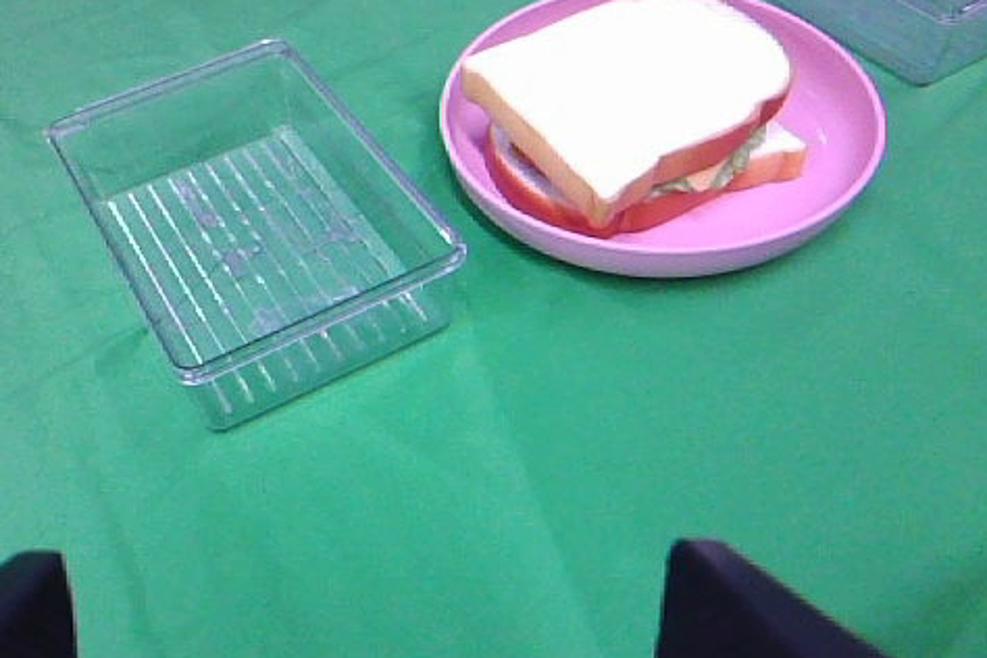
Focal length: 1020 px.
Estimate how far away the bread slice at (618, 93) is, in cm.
52.2
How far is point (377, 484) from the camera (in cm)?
41.8
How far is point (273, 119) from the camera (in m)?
0.564
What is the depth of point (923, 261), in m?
0.471
